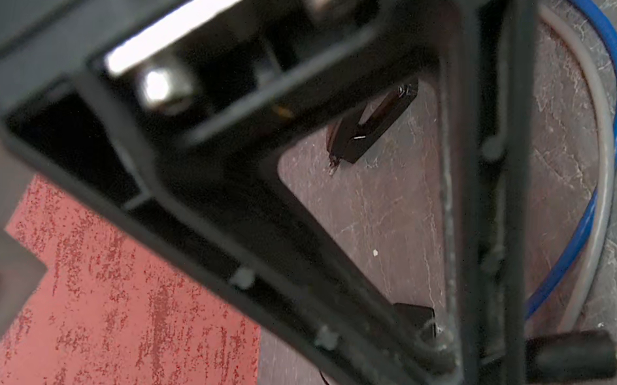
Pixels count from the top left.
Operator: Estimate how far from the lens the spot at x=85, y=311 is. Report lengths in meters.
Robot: 0.542 m
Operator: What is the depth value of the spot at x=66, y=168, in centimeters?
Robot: 5.5 cm
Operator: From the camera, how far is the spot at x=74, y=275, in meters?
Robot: 0.551 m
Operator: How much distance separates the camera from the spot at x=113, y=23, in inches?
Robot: 2.0 in
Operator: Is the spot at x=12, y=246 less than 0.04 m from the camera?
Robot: no
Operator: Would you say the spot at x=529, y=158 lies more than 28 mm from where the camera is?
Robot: yes
